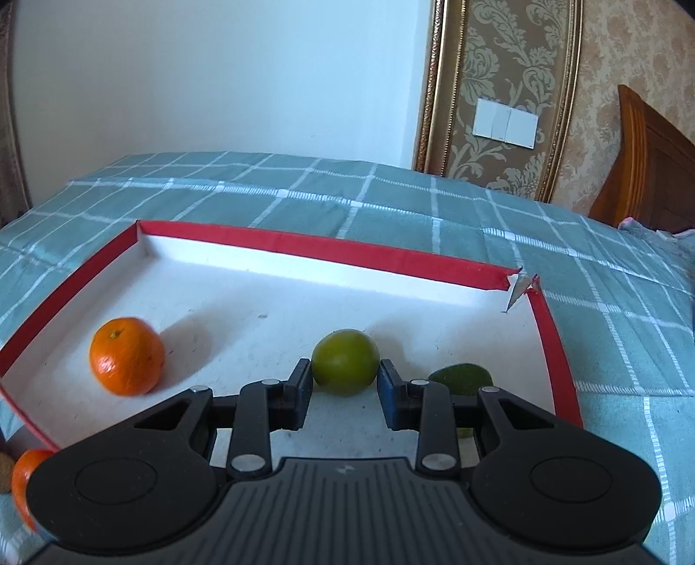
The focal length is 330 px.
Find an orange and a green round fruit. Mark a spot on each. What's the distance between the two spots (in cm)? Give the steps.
Orange: at (127, 362), depth ≈ 12.9 cm
Green round fruit: at (344, 367), depth ≈ 12.7 cm
Gap across the image ≈ 10.5 cm
Depth gap = 12.9 − 12.7 = 0.2 cm
Straight-line distance = √(gap across the image² + depth gap²) = √(10.5² + 0.2²) = 10.5 cm
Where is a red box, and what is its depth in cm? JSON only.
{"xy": [322, 257], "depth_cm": 22.4}
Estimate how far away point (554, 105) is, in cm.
57.3
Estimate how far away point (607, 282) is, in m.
0.275
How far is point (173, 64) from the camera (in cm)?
55.3
